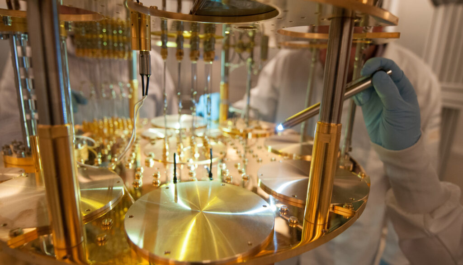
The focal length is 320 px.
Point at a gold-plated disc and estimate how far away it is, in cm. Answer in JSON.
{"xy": [298, 182], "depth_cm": 43.4}
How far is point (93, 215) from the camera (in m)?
0.35
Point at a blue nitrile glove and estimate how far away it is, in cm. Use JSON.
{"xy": [389, 107], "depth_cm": 47.8}
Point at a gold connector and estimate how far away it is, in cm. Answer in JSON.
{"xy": [321, 179], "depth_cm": 34.1}
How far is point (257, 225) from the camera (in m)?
0.34
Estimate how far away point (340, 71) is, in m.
0.31
